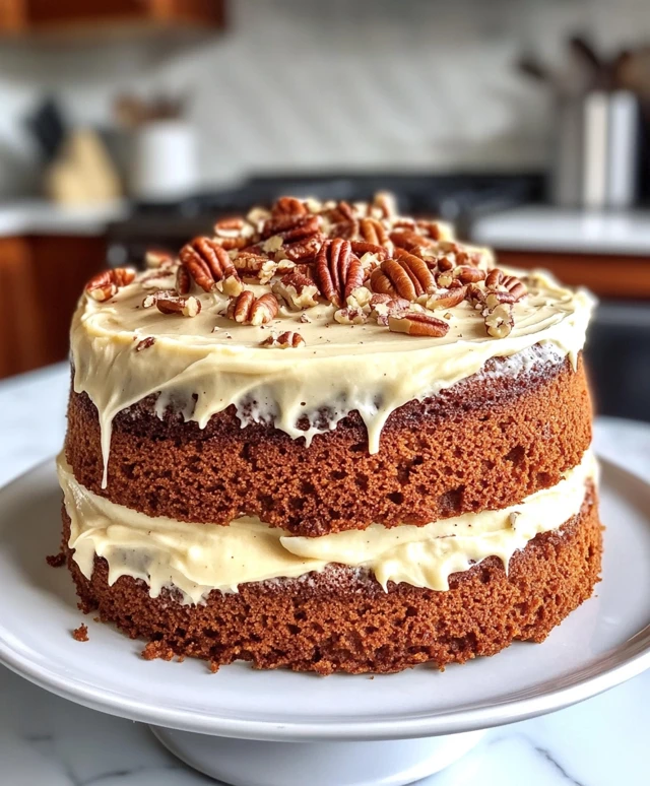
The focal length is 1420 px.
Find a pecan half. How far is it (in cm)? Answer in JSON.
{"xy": [337, 270], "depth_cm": 56.9}
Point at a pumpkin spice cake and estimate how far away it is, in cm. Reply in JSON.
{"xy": [330, 447], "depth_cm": 51.7}
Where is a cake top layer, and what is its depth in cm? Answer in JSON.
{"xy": [311, 317], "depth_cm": 55.2}
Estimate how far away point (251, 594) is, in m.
0.532
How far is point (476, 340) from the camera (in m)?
0.529
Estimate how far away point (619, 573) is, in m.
0.586
